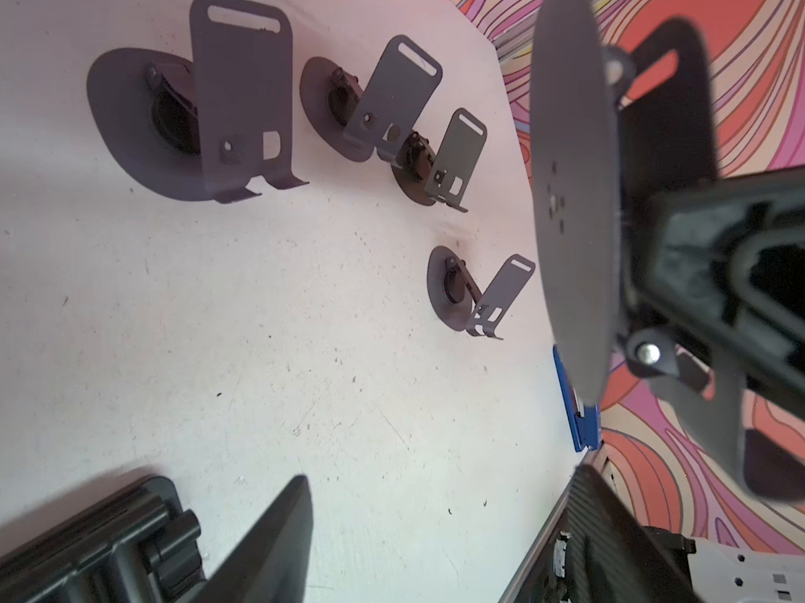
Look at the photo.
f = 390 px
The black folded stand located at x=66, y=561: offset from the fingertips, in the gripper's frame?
left: 0.126 meters / down: 0.057 meters / forward: 0.017 meters

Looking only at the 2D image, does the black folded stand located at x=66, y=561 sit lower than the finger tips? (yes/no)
yes

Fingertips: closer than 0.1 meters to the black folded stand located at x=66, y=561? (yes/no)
no

